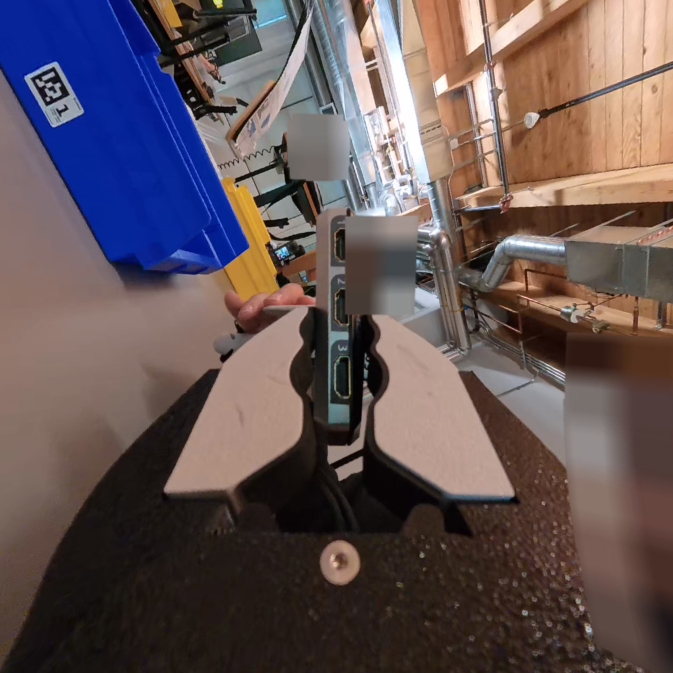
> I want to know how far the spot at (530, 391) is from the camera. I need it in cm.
349.2 cm.
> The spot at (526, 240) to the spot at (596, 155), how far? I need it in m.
0.831 m.
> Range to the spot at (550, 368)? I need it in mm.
3258 mm.
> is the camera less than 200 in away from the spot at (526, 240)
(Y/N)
Y.
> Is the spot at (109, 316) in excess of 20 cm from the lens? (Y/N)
Y.
